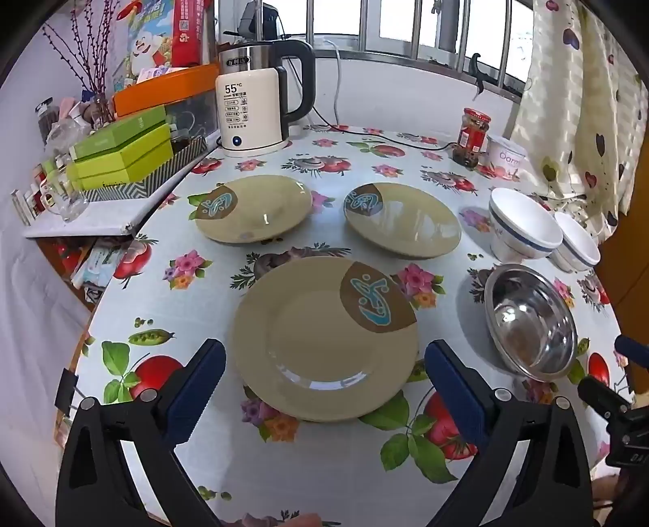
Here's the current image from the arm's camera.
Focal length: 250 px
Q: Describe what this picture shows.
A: Two dark gripper arms reach over a table with a fruit-and-flower patterned cover, set with plates, bowls and a kettle near a window.
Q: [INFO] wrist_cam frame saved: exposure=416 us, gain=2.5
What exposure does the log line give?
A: 416 us
Q: What's the depth of the point located at column 507, row 156 in this frame in cm?
A: 41
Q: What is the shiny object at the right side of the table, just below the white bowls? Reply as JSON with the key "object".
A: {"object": "metal bowl"}
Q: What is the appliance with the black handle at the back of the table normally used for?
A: It is used for boiling water.
